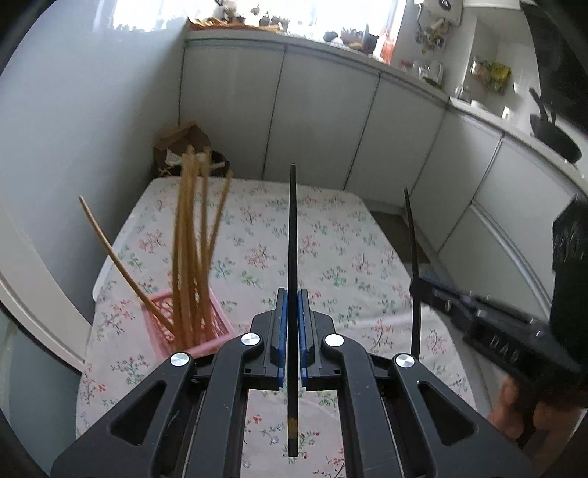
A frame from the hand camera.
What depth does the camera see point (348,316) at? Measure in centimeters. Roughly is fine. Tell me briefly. Roughly 34 cm from the viewpoint.
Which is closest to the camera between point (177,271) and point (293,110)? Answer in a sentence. I'd say point (177,271).
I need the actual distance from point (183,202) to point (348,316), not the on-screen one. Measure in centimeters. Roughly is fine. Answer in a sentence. It comes to 29 cm.
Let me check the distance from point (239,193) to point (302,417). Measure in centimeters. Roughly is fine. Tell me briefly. Around 47 cm.
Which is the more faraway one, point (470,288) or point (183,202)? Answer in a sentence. Point (470,288) is the more distant one.
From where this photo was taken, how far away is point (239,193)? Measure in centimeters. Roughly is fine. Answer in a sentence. The depth is 52 cm.
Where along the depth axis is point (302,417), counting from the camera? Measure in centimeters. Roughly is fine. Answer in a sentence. The camera is 21 cm from point (302,417).
